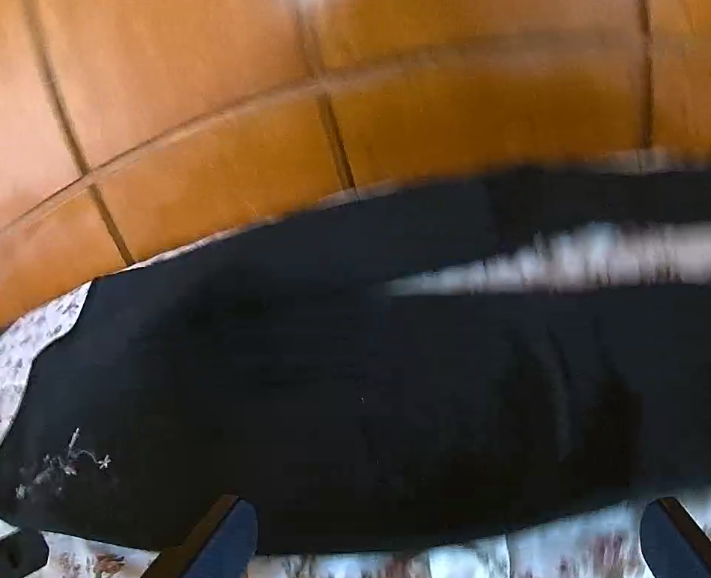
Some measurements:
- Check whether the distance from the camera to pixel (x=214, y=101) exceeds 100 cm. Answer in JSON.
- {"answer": false}
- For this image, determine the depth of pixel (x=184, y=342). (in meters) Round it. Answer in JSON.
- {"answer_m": 0.38}
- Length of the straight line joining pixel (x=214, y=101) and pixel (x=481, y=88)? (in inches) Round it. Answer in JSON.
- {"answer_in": 13}
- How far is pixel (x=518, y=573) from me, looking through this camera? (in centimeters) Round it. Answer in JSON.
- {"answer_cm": 15}
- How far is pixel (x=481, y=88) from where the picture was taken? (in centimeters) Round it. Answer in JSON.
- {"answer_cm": 49}
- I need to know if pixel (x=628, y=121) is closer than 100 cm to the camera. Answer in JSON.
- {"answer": true}
